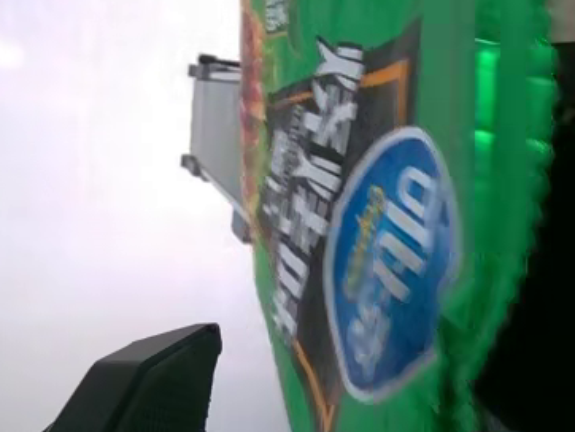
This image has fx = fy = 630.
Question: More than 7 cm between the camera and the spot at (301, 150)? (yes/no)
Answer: Yes.

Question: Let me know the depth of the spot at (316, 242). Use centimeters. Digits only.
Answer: 14.1

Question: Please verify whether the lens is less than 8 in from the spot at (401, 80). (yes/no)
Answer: Yes.

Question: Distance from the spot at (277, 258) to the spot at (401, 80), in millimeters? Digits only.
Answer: 77

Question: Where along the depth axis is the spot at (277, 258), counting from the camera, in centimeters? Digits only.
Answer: 17.1

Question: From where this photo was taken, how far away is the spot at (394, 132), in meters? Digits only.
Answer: 0.105

